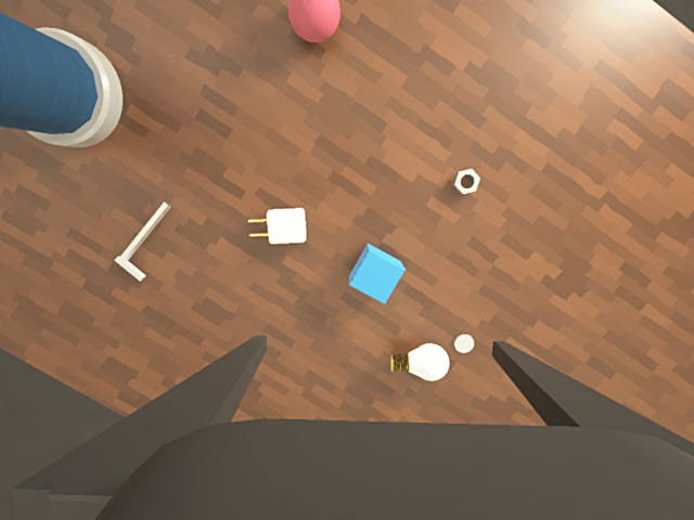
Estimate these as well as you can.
How far does the camera sit from the hex key near column 140, row 239?
a: 77 mm
b: 334 mm
c: 160 mm
b: 334 mm
Can you tell how far the nut near column 473, row 181 is from the camera?
a: 317 mm
b: 225 mm
a: 317 mm
Compare the depth of point column 18, row 207 and the ball near column 315, row 18; which is closer to the camera?
a: the ball near column 315, row 18
b: point column 18, row 207
a: the ball near column 315, row 18
Work out how far the ball near column 315, row 18 is from the hex key near column 140, row 239.
a: 239 mm
b: 504 mm
a: 239 mm
Check if the block near column 376, row 273 is closer to camera than the coin near column 464, row 343.
a: No
b: Yes
b: Yes
How far into the scene is the bulb near column 422, row 362, counting from the camera?
a: 163 mm
b: 80 mm
c: 329 mm
c: 329 mm
Q: distance between the block near column 376, row 273 and point column 372, row 372?
a: 116 mm
b: 213 mm
c: 63 mm
d: 34 mm
a: 116 mm
